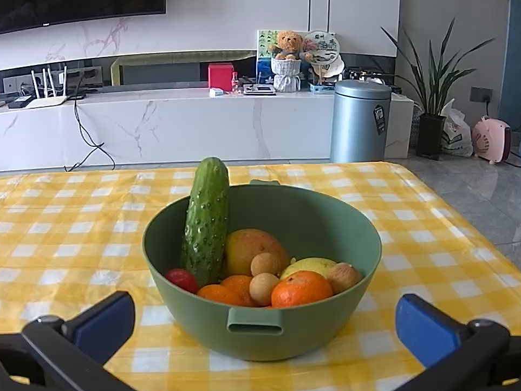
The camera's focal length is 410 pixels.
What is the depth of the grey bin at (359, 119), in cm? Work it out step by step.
Real span ≈ 23.6 cm
Edge pixels: (332, 120), (388, 124)
Span in pixels = √((388 − 332)² + (124 − 120)²) = 56 px
Depth = focal length × real span / span in pixels = 410 × 23.6 / 56 = 172.8 cm
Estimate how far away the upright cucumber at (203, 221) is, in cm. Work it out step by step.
Real span ≈ 3.7 cm
Edge pixels: (185, 220), (227, 224)
Span in pixels = √((227 − 185)² + (224 − 220)²) = 42 px
Depth = focal length × real span / span in pixels = 410 × 3.7 / 42 = 36.1 cm
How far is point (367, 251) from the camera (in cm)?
33.7
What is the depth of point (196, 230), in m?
0.341
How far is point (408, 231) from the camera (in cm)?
49.2
